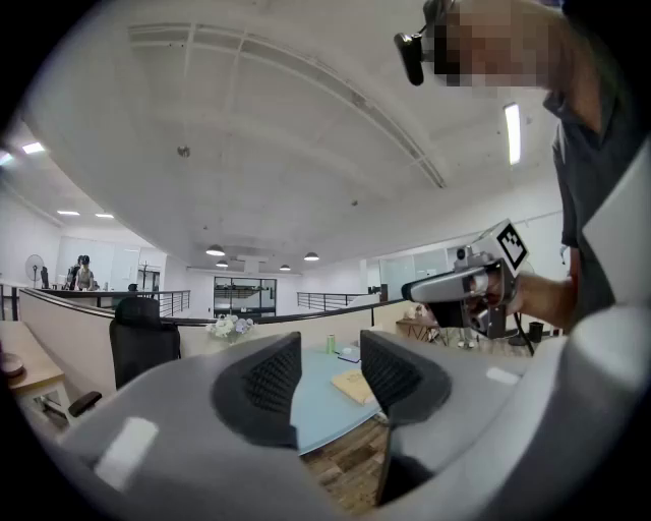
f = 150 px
closer one (the spot at pixel (289, 146), the spot at pixel (282, 197)):
The spot at pixel (289, 146)
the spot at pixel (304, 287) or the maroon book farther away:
No maroon book visible
the tan book distance to camera:
0.6 m
